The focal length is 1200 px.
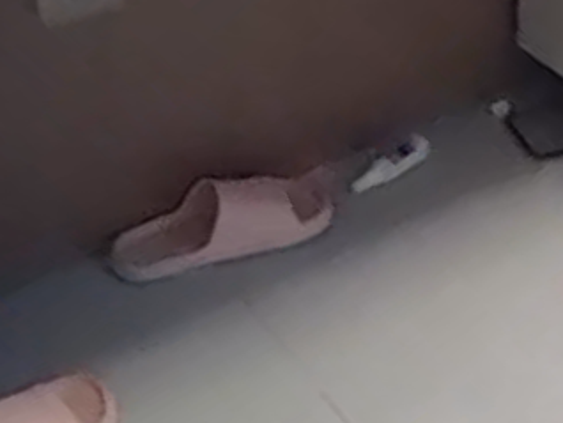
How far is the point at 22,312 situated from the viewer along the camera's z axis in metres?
1.373

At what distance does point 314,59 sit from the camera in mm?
1349

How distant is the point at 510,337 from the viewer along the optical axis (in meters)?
1.261

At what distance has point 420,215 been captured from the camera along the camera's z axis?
1.416m

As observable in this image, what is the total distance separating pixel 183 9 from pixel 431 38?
36.2 centimetres

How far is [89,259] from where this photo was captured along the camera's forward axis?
1.390 metres

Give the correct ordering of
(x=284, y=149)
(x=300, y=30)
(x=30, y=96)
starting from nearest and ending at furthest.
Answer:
(x=30, y=96) < (x=300, y=30) < (x=284, y=149)

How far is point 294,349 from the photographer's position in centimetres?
125.8

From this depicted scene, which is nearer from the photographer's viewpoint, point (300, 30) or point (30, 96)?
point (30, 96)

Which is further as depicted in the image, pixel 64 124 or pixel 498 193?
pixel 498 193

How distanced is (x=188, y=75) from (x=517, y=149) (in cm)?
46.0

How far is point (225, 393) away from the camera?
121.2 cm

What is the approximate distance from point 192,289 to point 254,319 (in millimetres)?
93

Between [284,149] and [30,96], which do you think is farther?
[284,149]

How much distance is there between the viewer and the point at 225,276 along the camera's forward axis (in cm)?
135.3

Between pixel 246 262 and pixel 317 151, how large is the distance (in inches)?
7.12

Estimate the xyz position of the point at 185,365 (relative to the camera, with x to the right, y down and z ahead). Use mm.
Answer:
(-100, 161, 1252)

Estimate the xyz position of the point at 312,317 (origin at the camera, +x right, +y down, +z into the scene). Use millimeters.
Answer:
(34, 116, 1307)

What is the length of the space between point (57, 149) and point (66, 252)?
16.5 centimetres

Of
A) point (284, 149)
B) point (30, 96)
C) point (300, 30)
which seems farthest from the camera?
point (284, 149)

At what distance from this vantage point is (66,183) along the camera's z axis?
1.286m

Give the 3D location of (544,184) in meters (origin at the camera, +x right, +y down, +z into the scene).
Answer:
(0.320, -0.033, 1.445)

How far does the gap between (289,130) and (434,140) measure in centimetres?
19.4
